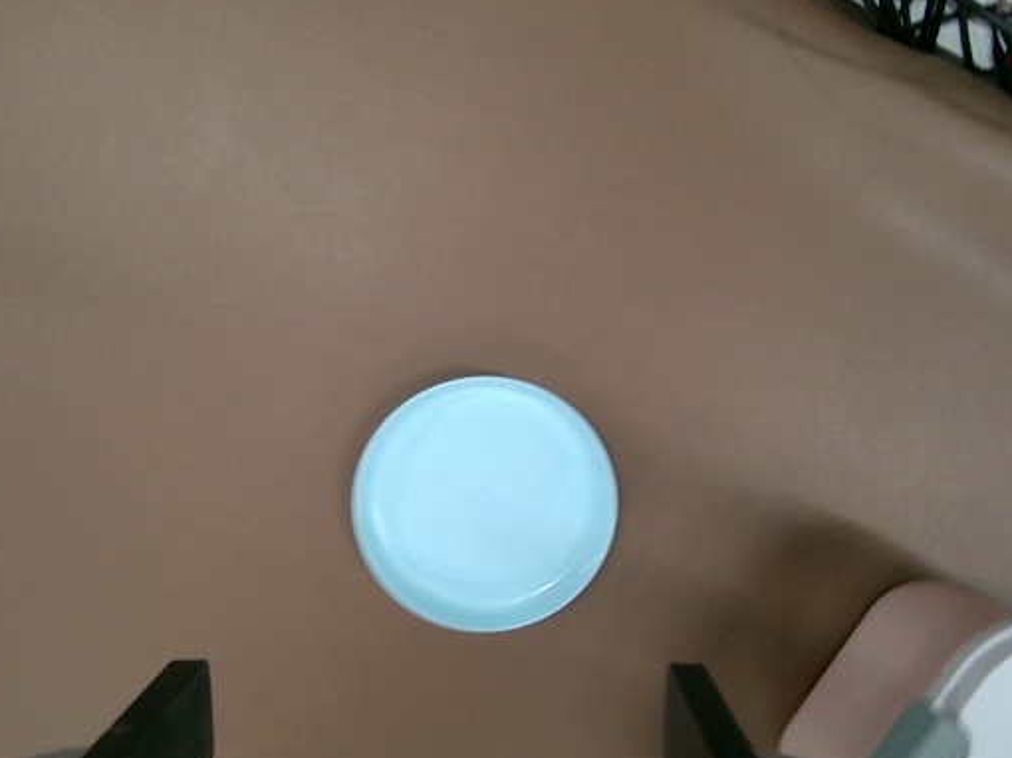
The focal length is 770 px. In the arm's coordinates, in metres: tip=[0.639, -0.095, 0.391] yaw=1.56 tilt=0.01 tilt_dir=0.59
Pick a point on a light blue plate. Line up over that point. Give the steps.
Light blue plate: at (487, 481)
Going straight down, the gripper lands at: (468, 448)
Gap right in the image ≈ 0.012 m
Gap up in the image ≈ -0.025 m
Image right, in the arm's axes = (cos(yaw), sin(yaw)) = (cos(1.56), sin(1.56)) = (0.011, 1.000)
Image up, in the arm's axes = (-sin(yaw), cos(yaw)) = (-1.000, 0.011)
Move = gap right × image right + gap up × image up = 0.012 × (0.011, 1.000) + (-0.025) × (-1.000, 0.011) = (0.025, 0.012) m
Target = tip + move = (0.639, -0.095) + (0.025, 0.012) = (0.664, -0.083) m
Distance to move = √(0.025² + 0.012²) = 0.028 m
Lined up already (within 0.02 m)? 0.028 ≥ 0.02, so no
